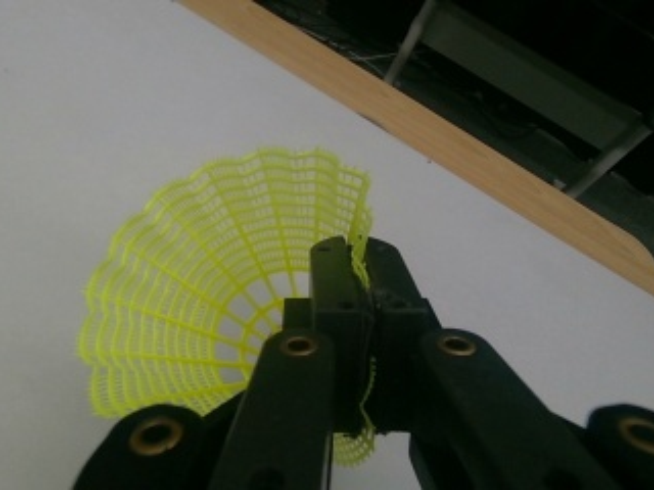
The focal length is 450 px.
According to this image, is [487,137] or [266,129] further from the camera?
[487,137]

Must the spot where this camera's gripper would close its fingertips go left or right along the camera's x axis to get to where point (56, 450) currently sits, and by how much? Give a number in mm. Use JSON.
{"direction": "left", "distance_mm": 84}

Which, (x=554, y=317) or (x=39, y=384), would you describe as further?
(x=554, y=317)

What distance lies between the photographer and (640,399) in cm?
23.0

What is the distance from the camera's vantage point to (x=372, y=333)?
79 mm

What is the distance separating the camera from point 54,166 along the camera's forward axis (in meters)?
0.181

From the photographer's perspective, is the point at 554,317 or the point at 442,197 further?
the point at 442,197

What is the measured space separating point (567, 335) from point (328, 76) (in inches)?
9.37

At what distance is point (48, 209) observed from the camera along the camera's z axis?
169 mm

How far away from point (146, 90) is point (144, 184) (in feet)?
0.219

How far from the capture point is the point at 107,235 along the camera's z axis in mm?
172

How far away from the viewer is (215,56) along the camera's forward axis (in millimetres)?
269

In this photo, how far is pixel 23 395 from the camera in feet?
0.427

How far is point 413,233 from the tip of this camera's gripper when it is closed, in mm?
135

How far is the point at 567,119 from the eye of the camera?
1.466 metres

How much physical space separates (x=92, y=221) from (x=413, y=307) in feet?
0.475

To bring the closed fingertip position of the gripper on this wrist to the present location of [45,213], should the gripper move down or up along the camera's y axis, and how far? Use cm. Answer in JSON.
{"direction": "up", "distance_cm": 1.9}

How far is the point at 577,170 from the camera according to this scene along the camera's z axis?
1855 millimetres

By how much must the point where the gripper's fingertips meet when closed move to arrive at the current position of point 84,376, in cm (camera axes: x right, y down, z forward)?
(-8.2, 3.6, 2.6)

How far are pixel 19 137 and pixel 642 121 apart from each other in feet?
5.377

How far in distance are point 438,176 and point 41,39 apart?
233 millimetres

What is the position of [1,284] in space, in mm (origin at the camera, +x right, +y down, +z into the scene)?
(-110, 14, 146)

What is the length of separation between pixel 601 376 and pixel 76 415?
237mm

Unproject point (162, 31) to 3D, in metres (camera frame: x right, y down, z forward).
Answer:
(-0.100, -0.130, 0.265)

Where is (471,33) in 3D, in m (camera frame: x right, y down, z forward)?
(0.455, -0.671, 1.417)

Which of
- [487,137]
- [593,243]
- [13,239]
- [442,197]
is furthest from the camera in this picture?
[487,137]

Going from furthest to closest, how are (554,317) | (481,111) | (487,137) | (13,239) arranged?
(481,111)
(487,137)
(554,317)
(13,239)
